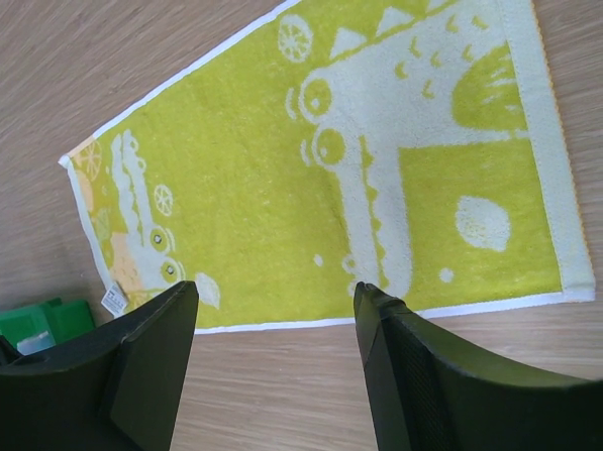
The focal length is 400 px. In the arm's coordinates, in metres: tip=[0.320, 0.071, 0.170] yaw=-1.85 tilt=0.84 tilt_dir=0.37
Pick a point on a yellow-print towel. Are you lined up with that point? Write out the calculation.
Yellow-print towel: at (375, 141)
Going straight down, the gripper lands at: (403, 225)
Offset right in the picture: about -0.022 m
Offset up in the picture: about 0.056 m
Picture right, in the arm's axes = (cos(yaw), sin(yaw)) = (cos(-1.85), sin(-1.85)) = (-0.276, -0.961)
Picture up, in the arm's axes = (-sin(yaw), cos(yaw)) = (0.961, -0.276)
Move = offset right * picture right + offset up * picture up = -0.022 * (-0.276, -0.961) + 0.056 * (0.961, -0.276) = (0.060, 0.006) m
New position = tip + move = (0.320, 0.071) + (0.060, 0.006) = (0.380, 0.077) m
Length of the move = sqrt(0.060^2 + 0.006^2) = 0.060 m
Lined up (within 0.02 m)? 0.060 >= 0.02, so no
